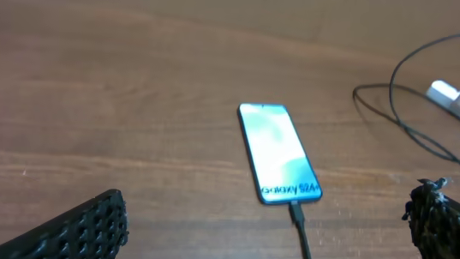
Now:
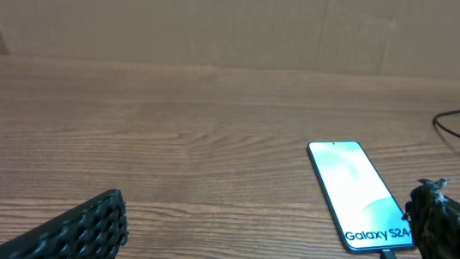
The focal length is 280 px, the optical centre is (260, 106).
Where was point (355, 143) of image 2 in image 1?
[282, 107]
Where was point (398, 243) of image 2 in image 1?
[305, 197]
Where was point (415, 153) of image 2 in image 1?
[332, 121]
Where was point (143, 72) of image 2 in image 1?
[63, 10]
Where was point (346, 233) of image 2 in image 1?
[262, 188]
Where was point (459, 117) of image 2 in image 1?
[375, 91]
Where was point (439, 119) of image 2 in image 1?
[358, 91]
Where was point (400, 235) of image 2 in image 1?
[308, 190]
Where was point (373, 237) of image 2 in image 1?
[285, 191]
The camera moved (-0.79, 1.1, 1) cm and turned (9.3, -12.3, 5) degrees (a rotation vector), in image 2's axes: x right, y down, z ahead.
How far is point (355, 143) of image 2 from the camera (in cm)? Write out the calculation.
In image 1: (282, 107)
Lens distortion: small
Without the rotation = (282, 107) rotated by (-9.3, 12.3, -5) degrees = (347, 149)
Shift in x = 347 - 355 = -8 px, too small to triangulate
Depth by eye ≈ 38.8 cm
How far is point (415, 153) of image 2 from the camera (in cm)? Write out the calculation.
In image 1: (332, 121)
Lens distortion: small
Without the rotation = (332, 121) rotated by (-9.3, 12.3, -5) degrees = (407, 161)
Shift in x = 407 - 415 = -8 px, too small to triangulate
Depth by eye ≈ 39.2 cm
